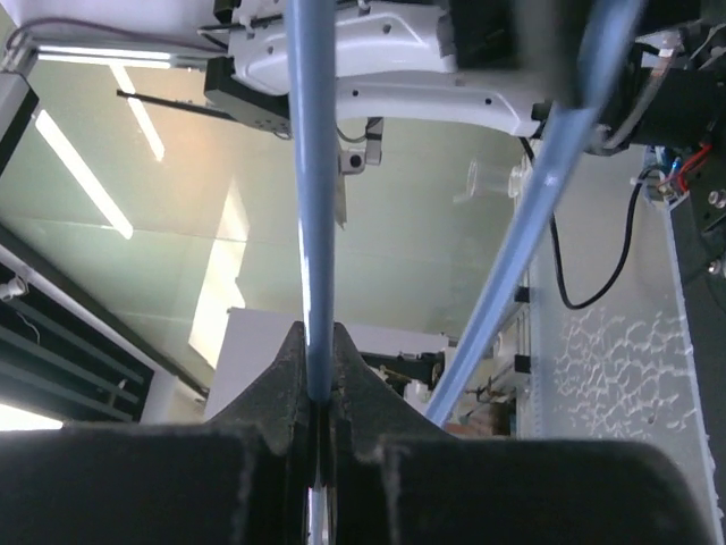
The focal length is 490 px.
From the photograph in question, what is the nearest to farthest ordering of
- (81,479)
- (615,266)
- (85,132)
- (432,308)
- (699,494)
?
1. (81,479)
2. (699,494)
3. (615,266)
4. (85,132)
5. (432,308)

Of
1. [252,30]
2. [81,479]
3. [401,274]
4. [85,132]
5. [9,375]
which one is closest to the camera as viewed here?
[81,479]

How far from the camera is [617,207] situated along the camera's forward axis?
581mm

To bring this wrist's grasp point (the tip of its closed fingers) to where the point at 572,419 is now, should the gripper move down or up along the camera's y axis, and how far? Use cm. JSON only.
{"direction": "down", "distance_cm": 16.5}

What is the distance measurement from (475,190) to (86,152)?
3.782 ft

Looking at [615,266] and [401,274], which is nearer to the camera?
[615,266]

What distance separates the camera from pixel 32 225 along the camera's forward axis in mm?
1880

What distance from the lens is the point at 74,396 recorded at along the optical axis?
287.3cm

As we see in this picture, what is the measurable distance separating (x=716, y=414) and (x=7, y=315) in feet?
8.891

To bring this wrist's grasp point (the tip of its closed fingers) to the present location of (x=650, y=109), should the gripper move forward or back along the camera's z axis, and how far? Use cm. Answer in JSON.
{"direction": "forward", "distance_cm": 26.2}

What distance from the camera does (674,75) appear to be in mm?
414

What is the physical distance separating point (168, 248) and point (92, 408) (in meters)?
1.826

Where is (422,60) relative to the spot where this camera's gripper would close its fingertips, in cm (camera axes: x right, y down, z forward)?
(4.8, -14.4, 14.7)

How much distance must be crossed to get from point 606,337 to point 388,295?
4.183 feet

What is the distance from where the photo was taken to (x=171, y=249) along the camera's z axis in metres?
1.906

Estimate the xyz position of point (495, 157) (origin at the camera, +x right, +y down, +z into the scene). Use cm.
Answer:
(29.3, -25.8, 112.0)

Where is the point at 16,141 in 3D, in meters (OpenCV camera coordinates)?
(-0.561, -0.212, 0.744)

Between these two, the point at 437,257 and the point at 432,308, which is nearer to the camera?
the point at 437,257

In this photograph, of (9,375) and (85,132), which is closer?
(85,132)

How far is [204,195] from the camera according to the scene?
155.0 centimetres

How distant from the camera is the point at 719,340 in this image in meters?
0.387

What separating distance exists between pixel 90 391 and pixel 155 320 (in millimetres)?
861

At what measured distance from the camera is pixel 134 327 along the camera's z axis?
111.92 inches

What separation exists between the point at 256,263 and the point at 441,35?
5.547ft

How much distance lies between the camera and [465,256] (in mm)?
1530

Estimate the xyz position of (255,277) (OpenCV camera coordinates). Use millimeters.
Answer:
(-448, 21, 2000)

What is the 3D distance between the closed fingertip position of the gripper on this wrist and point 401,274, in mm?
1529
